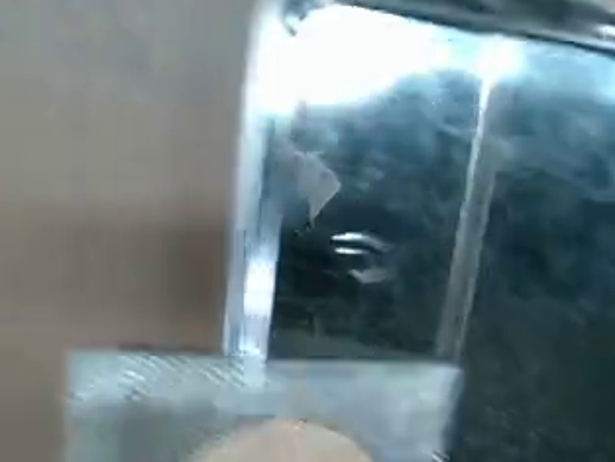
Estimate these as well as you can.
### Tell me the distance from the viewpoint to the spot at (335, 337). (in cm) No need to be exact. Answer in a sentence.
Measured from the camera, the spot at (335, 337) is 26 centimeters away.

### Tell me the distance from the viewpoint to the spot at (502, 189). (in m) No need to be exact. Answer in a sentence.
The spot at (502, 189) sits 0.25 meters from the camera.

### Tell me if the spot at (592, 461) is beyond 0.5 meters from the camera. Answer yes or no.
No.

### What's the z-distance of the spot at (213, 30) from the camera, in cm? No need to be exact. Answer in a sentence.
The spot at (213, 30) has a depth from the camera of 24 centimeters.

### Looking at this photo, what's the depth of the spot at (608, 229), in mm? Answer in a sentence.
The spot at (608, 229) appears at a camera distance of 258 millimeters.

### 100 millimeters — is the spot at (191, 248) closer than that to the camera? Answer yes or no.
No.

